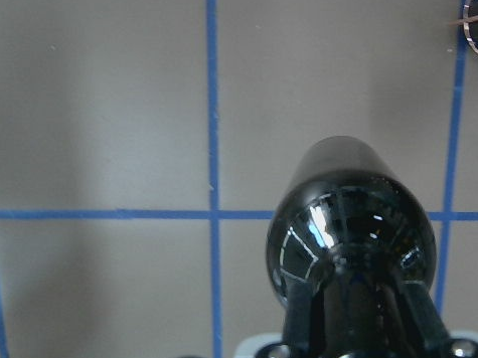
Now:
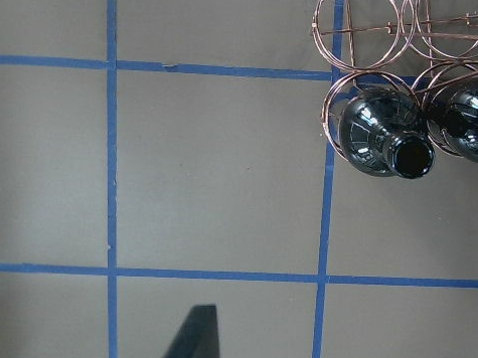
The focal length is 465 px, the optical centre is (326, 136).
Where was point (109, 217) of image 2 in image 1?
[211, 154]
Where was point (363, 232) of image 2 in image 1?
out of view
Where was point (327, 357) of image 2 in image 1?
[452, 304]
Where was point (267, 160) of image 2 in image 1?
[387, 83]
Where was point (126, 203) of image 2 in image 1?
[230, 138]
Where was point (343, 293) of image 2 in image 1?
[471, 231]
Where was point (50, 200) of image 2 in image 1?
[146, 137]
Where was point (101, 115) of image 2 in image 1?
[199, 37]
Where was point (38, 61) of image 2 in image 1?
out of view
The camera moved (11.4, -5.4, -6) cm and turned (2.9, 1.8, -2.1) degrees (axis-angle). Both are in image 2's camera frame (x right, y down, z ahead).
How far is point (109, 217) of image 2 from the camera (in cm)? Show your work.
Same point in image 1: (211, 154)
Lens distortion: small
With the camera's turn undone = (211, 154) rotated by (-2.9, -1.8, 2.1) degrees = (194, 173)
Shift in x = 194 − 109 = 85 px
Pixels from centre = 194 − 326 = -132 px
Depth = (focal length × move right − pixels from centre × move ahead) ÷ shift = (465 × 11.4 − (-132) × (-6)) ÷ 85 = (5301 − 792) ÷ 85 = 4509 ÷ 85 = 53.0 cm
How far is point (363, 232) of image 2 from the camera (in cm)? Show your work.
Same point in image 1: out of view, so can't triangulate
Depth by eye ≈ 54.2 cm
